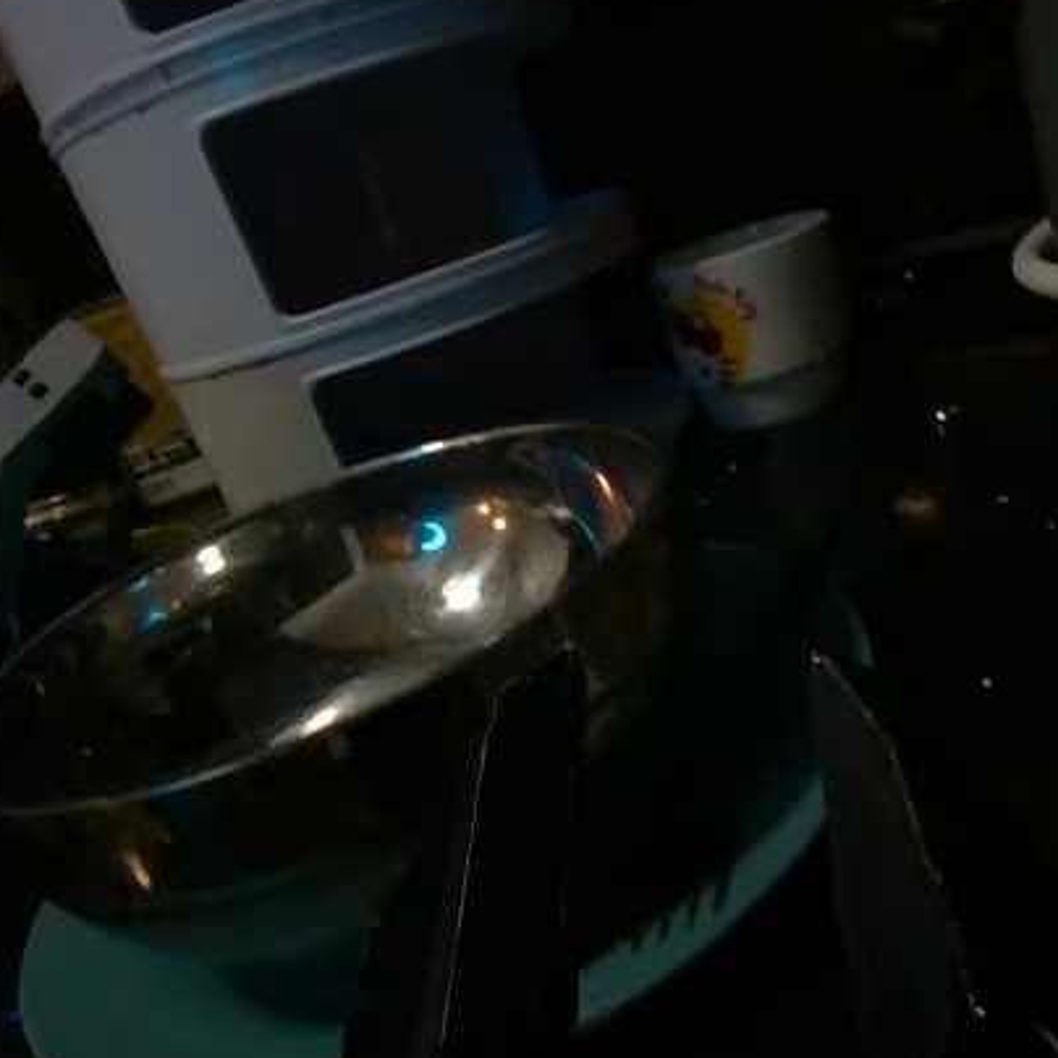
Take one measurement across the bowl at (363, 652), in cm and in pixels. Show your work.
True span ~ 14.7 cm
Edge pixels: (59, 902), (630, 434)
Span in the image = sqrt((630 - 59)**2 + (902 - 434)**2) = 738 px
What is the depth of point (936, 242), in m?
0.49
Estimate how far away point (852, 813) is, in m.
0.10
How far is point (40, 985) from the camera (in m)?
0.23
